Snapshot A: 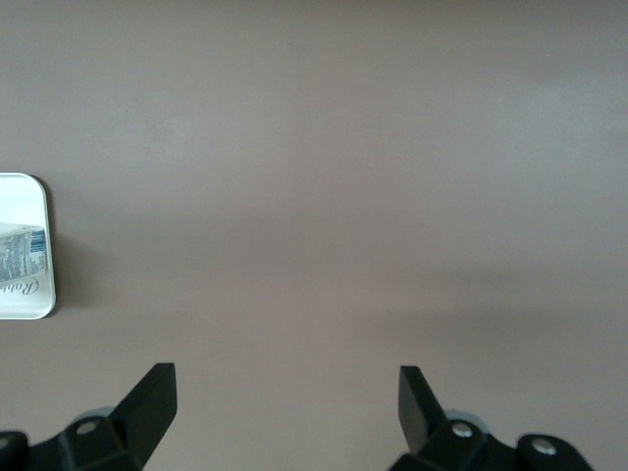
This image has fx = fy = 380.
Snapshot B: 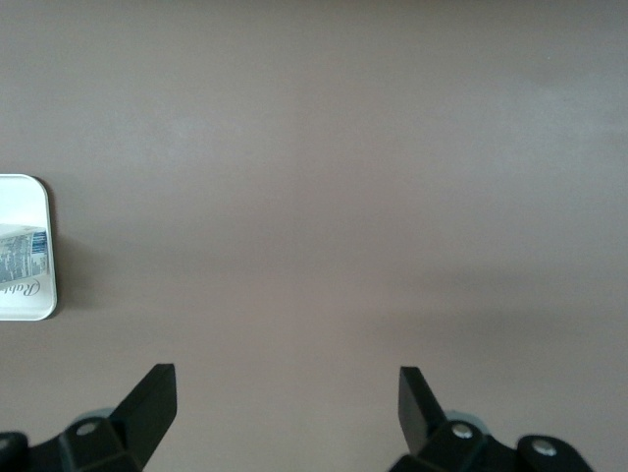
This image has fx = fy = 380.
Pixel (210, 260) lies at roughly 57.2 centimeters from the camera.
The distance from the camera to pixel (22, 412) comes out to 61.1 centimeters.
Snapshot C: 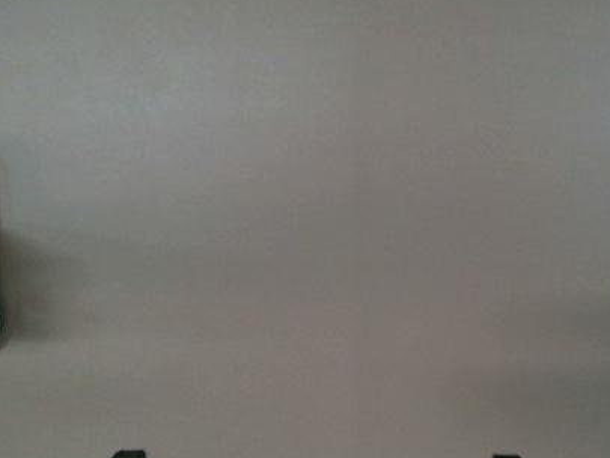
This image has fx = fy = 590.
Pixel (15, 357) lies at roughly 63.1 centimeters from the camera.
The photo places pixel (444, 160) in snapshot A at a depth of 54.6 centimeters.
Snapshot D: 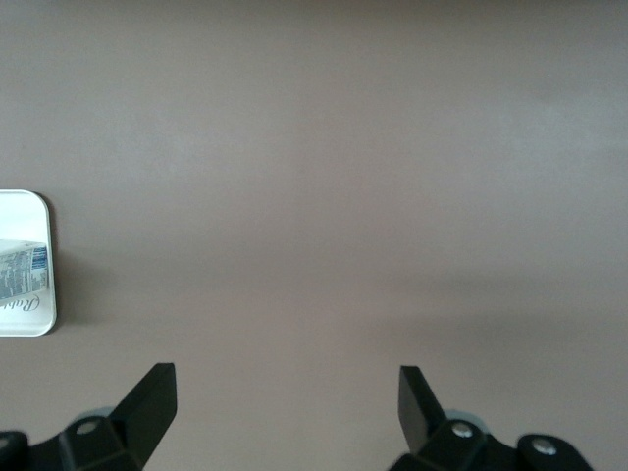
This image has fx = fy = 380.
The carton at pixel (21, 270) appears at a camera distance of 52.7 centimeters.
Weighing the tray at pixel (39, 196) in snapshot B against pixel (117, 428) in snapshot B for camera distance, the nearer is pixel (117, 428) in snapshot B.
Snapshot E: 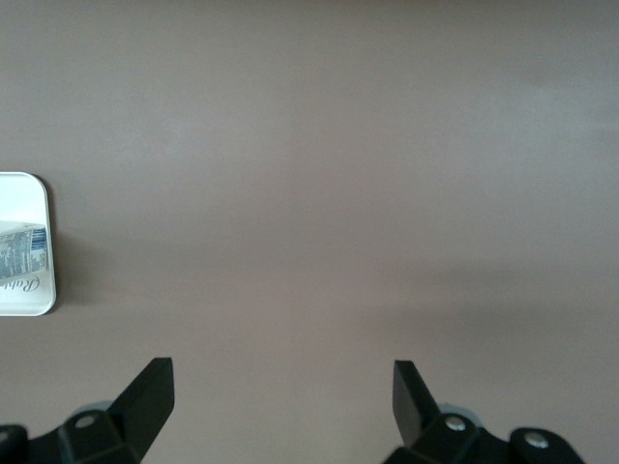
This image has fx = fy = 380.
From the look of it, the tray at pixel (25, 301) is 57.8 centimeters from the camera.
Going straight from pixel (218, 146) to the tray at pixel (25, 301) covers 38.8 centimeters.
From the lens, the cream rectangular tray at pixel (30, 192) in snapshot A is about 55.2 centimeters away.
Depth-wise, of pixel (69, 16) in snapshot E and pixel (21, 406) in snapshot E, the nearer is pixel (69, 16) in snapshot E.
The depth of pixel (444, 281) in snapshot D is 56.5 centimeters.
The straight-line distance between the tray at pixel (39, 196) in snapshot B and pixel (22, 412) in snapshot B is 35.6 centimeters.
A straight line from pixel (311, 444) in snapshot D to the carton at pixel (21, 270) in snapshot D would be 50.0 centimeters long.
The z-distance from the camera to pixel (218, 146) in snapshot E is 54.9 centimeters.
